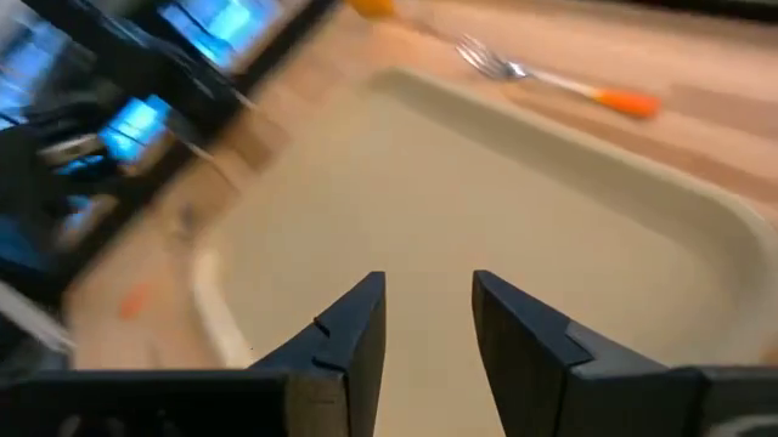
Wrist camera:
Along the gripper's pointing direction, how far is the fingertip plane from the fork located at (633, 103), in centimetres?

Around 24.1 centimetres forward.

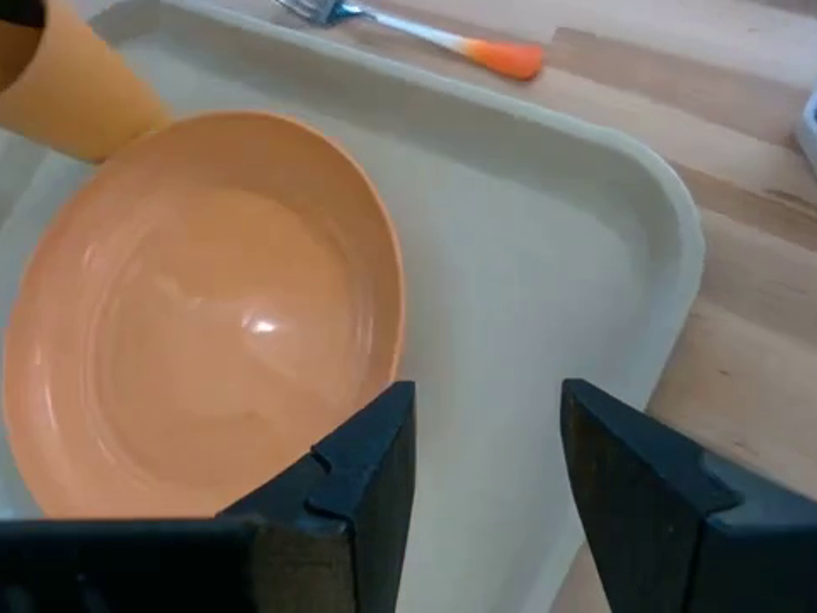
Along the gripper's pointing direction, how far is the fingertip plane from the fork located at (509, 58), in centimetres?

Around 25.4 centimetres forward.

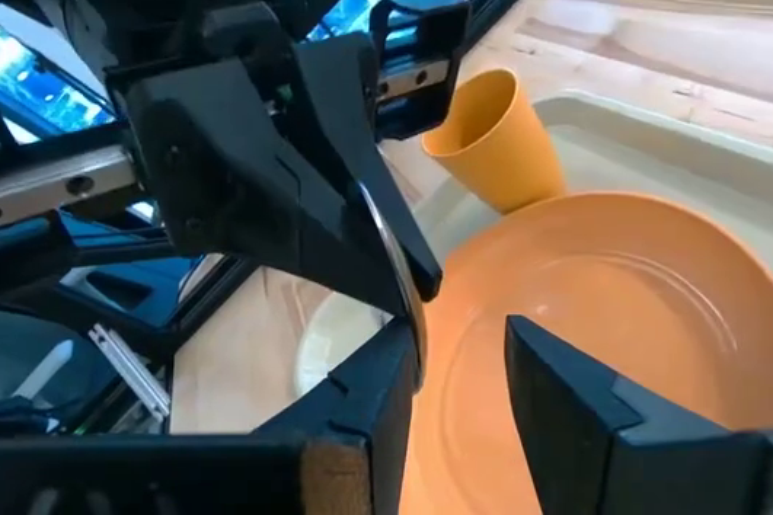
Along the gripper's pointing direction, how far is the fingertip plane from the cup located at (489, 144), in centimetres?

Around 21.1 centimetres forward.

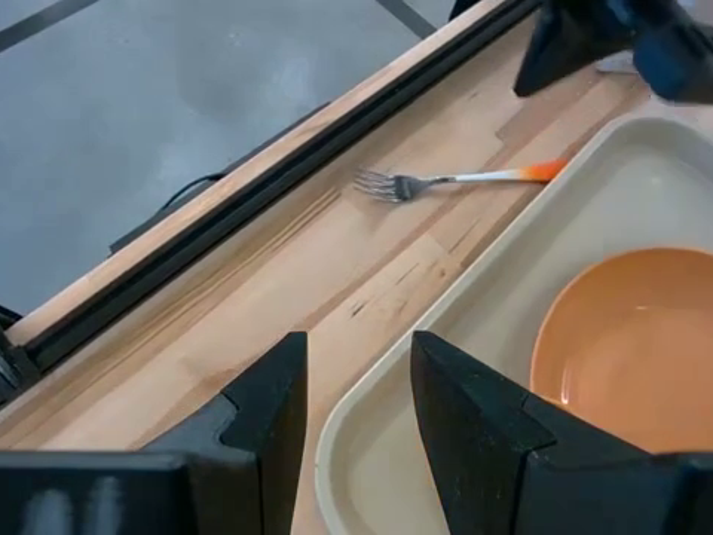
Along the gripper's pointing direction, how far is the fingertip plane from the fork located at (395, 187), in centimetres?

Around 31.0 centimetres forward.

